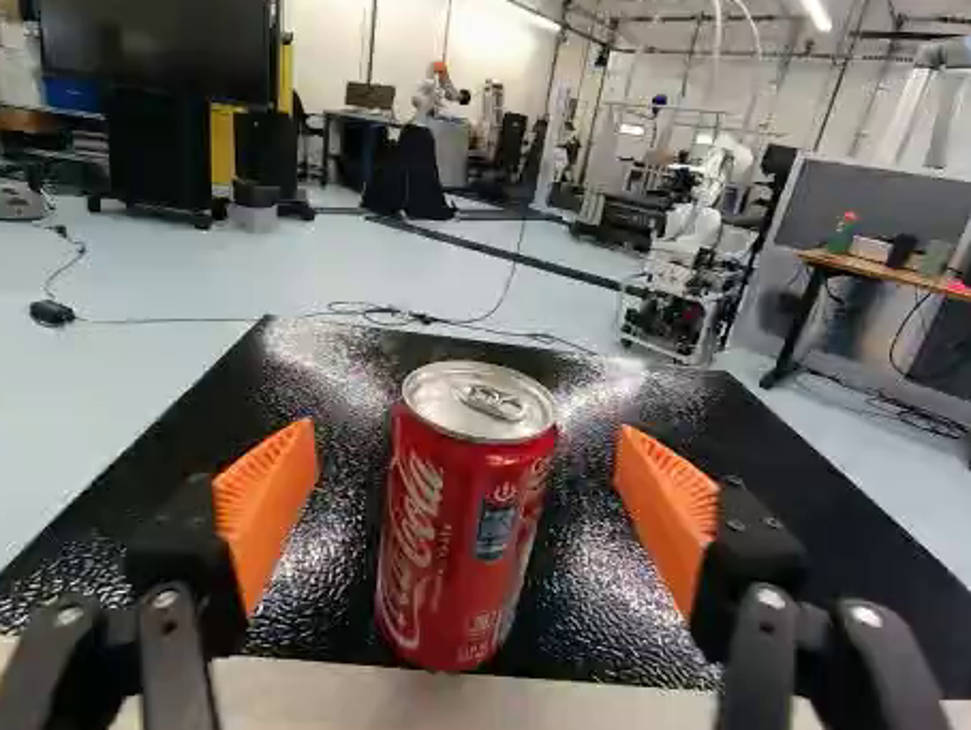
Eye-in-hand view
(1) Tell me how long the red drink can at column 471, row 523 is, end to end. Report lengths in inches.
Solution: 4.5 inches or so.
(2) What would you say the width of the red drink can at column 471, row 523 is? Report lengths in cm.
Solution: Approximately 5.3 centimeters.
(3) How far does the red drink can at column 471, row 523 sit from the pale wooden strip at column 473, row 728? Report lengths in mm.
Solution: I get 75 millimeters.
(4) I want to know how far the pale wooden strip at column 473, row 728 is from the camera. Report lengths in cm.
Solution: Its depth is about 17.4 centimeters.
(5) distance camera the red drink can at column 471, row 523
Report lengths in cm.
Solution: The red drink can at column 471, row 523 sits about 16.2 centimeters away.
